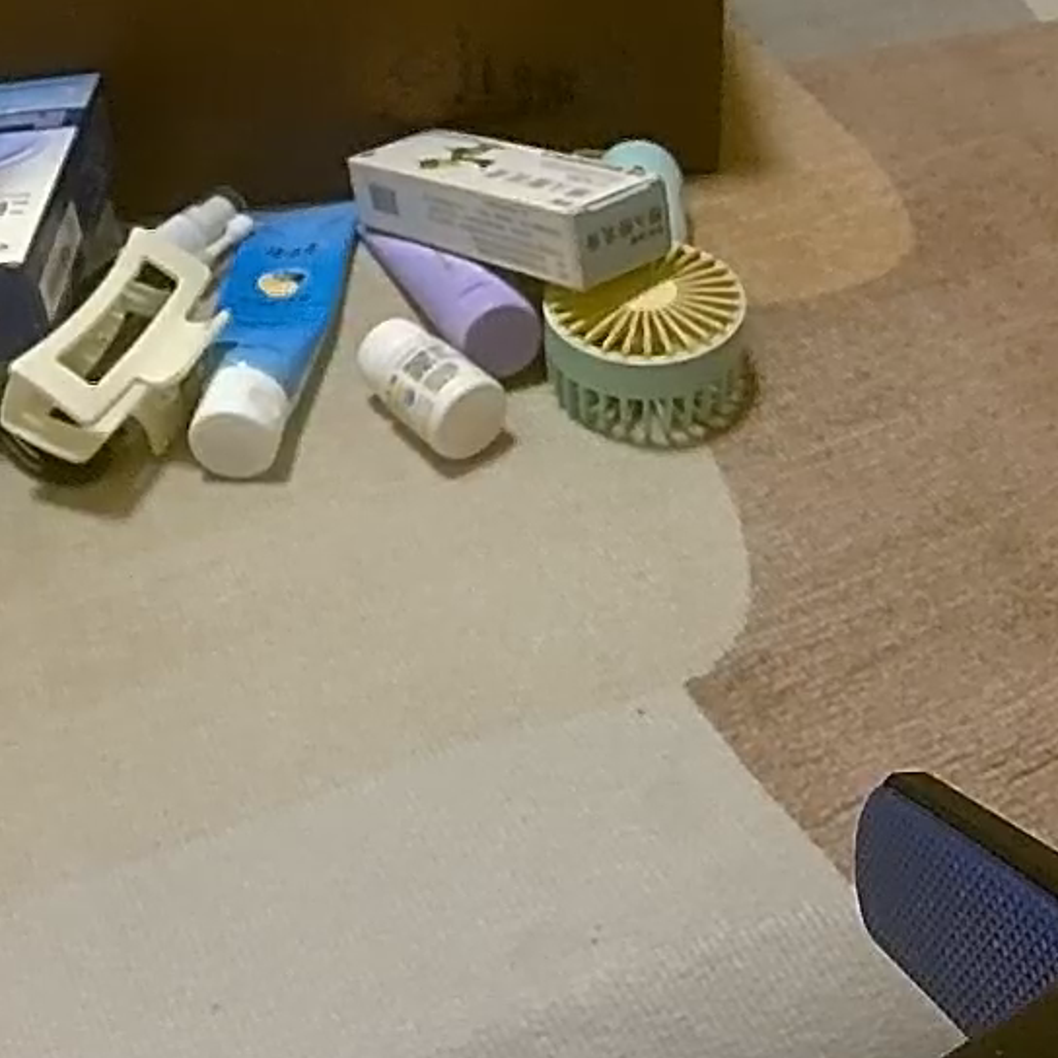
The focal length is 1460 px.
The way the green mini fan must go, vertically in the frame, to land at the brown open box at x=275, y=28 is up.
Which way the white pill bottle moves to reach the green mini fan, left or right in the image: right.
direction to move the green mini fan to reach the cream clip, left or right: left
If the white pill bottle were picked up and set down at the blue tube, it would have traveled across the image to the left.
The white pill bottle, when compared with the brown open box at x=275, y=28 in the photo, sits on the right.
